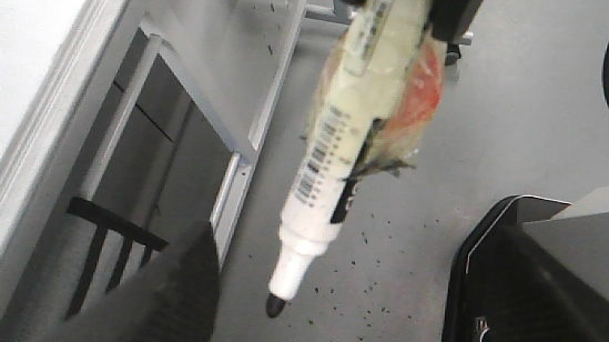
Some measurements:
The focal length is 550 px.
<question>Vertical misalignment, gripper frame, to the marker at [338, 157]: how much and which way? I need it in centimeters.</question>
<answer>1.8 cm up</answer>
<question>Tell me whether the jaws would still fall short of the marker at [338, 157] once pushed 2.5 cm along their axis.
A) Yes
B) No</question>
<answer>B</answer>
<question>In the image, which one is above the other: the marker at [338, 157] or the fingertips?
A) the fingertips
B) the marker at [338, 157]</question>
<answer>B</answer>
